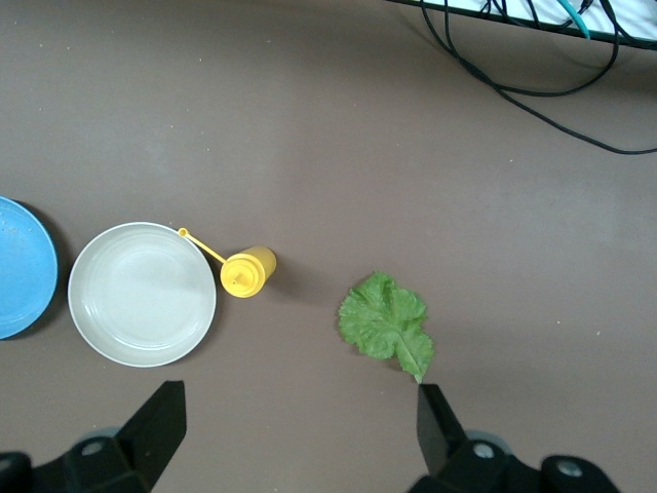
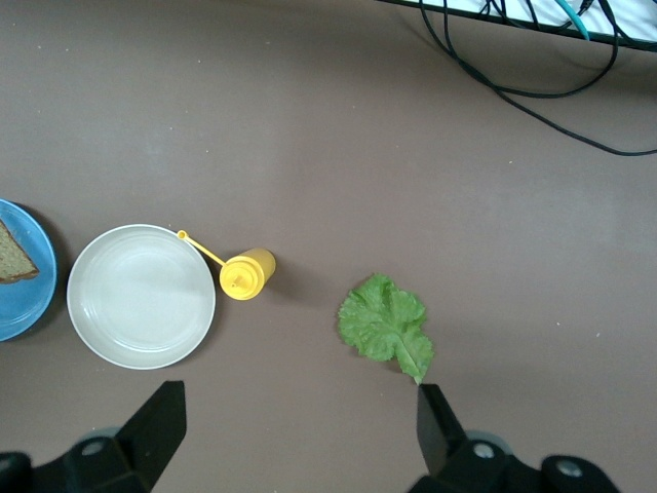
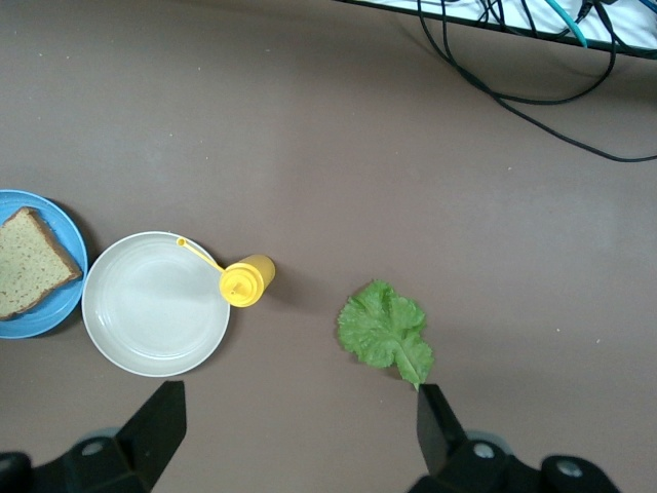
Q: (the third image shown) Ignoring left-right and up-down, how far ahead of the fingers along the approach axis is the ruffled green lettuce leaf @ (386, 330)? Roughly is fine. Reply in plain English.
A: Around 39 cm to go.
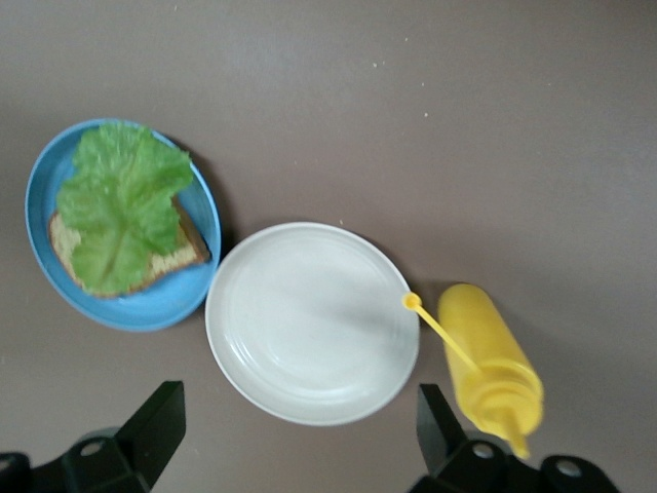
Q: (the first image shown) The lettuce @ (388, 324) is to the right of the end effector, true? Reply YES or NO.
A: YES.
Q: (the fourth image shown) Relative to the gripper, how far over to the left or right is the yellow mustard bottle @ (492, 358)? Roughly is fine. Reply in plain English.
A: About 11 cm right, I think.
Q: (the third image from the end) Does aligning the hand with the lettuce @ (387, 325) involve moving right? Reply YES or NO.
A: YES.
